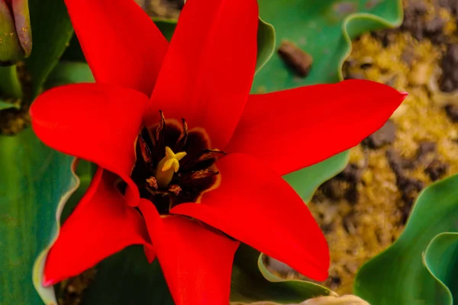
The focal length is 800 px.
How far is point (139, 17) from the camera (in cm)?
21.3
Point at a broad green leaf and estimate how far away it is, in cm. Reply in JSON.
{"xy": [79, 181], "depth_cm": 23.2}
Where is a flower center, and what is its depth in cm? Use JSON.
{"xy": [174, 164], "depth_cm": 22.2}
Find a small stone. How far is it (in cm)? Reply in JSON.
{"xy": [295, 58], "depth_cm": 29.8}
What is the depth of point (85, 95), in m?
0.20
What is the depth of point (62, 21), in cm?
25.1
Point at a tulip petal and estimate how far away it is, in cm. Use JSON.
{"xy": [311, 121], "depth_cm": 21.6}
